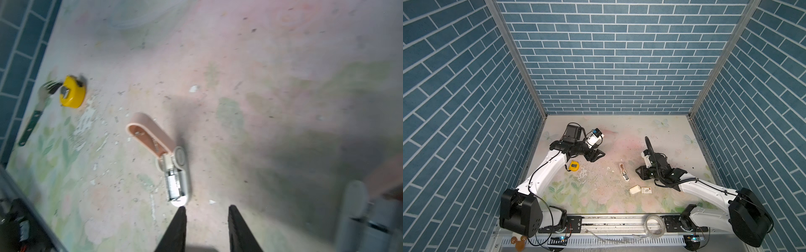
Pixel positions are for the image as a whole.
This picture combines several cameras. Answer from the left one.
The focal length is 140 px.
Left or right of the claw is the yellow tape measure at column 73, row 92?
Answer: left
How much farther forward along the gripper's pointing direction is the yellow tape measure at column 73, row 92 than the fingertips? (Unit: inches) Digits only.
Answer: 9.3
